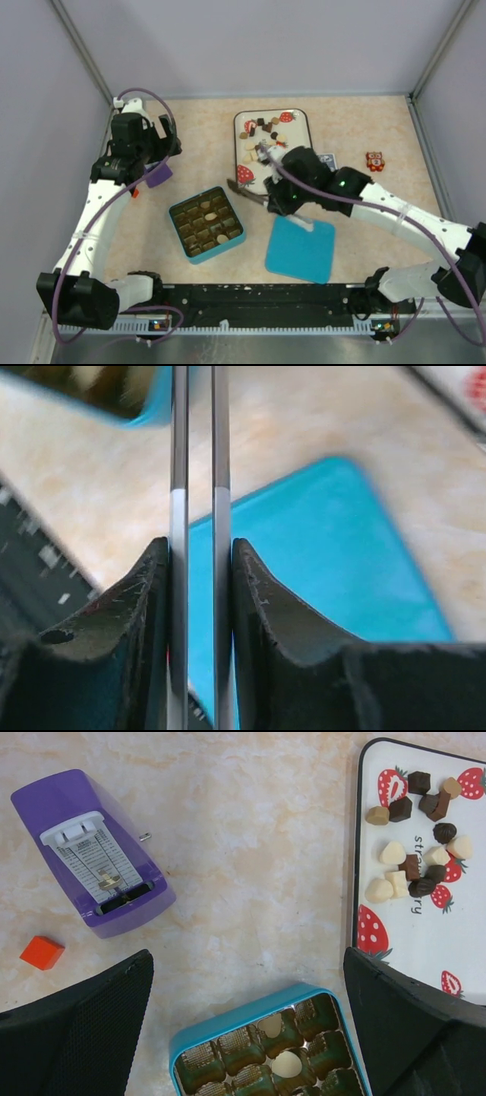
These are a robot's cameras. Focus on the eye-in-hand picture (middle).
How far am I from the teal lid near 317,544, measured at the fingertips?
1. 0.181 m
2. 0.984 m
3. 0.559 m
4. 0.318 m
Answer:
1
